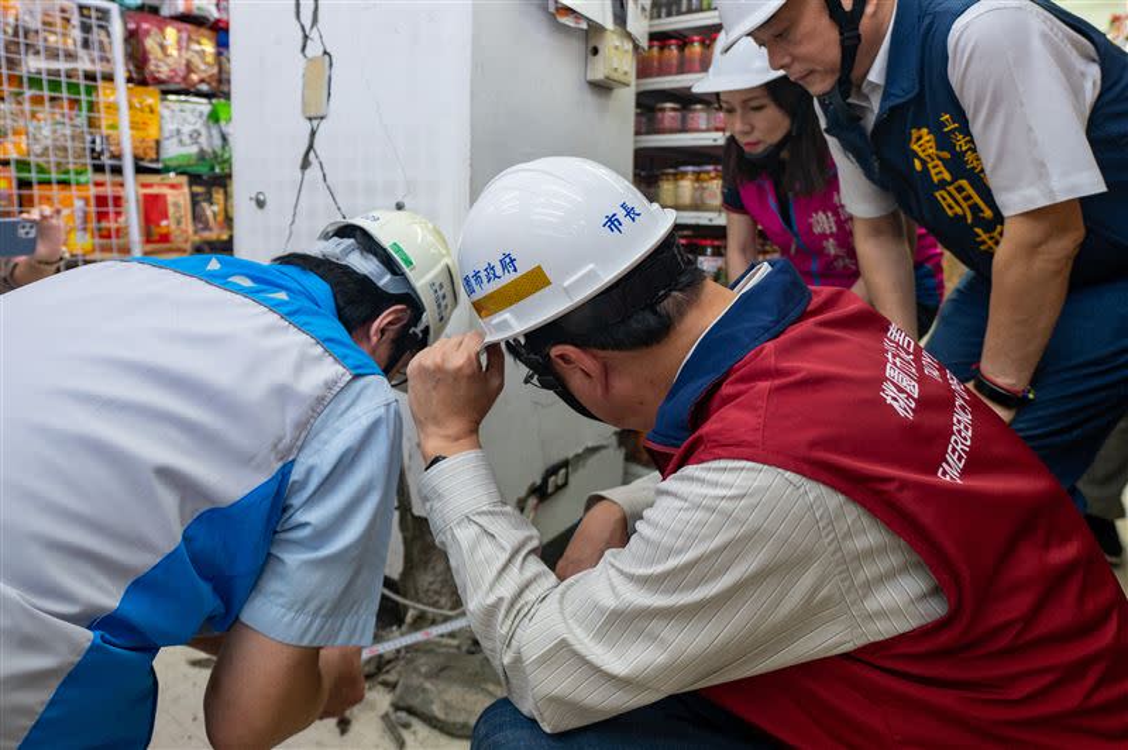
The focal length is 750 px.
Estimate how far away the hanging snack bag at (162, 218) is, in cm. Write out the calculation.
Edges: (162, 174), (168, 252)
Actual span ≈ 35.3 cm
Span in the image = √((168 - 162)² + (252 - 174)²) = 78 px
Depth = focal length · actual span / span in the image = 750 · 35.3 / 78 = 339.4 cm
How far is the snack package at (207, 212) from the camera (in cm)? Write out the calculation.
Edges: (209, 176), (213, 240)
Actual span ≈ 31.1 cm
Span in the image = √((213 - 209)² + (240 - 176)²) = 64 px
Depth = focal length · actual span / span in the image = 750 · 31.1 / 64 = 364.5 cm
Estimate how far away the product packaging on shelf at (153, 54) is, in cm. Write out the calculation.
Edges: (154, 14), (154, 85)
Actual span ≈ 31.9 cm
Span in the image = 85 - 14 = 71 px
Depth = focal length · actual span / span in the image = 750 · 31.9 / 71 = 337.0 cm
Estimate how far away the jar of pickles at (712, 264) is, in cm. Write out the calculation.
Edges: (713, 239), (716, 281)
Actual span ≈ 16.1 cm
Span in the image = √((716 - 713)² + (281 - 239)²) = 42 px
Depth = focal length · actual span / span in the image = 750 · 16.1 / 42 = 287.5 cm
